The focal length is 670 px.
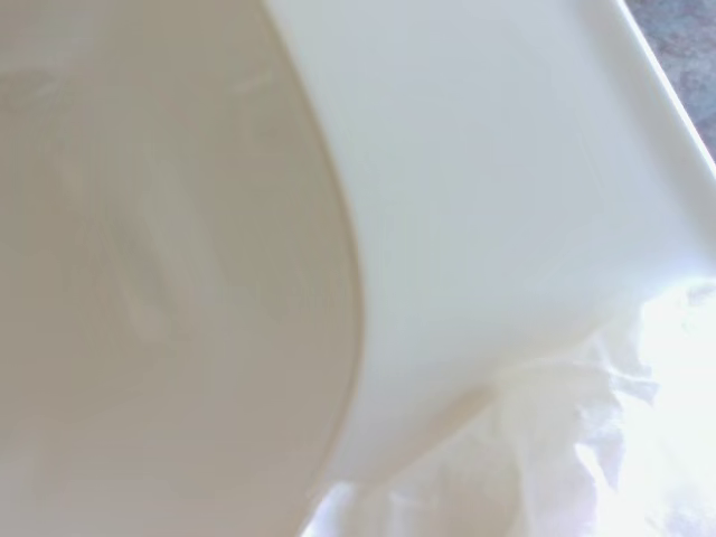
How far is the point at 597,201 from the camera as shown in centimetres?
24.6

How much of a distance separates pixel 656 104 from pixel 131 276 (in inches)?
8.07

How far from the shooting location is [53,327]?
0.797 ft

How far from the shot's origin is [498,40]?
24.9cm

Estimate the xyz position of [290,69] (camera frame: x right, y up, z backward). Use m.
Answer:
(-0.028, 0.074, -0.246)

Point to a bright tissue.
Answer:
(558,449)

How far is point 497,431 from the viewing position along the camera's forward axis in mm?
225

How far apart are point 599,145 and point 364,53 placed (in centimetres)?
9.3

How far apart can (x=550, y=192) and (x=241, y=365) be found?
12.9cm

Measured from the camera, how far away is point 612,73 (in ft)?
0.834

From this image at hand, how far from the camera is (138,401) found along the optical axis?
0.243 metres

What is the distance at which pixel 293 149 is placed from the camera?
0.809 ft

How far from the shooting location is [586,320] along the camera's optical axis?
247 mm

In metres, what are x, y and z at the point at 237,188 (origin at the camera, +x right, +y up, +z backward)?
(-0.048, 0.031, -0.246)

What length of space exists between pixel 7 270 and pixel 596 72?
228 mm
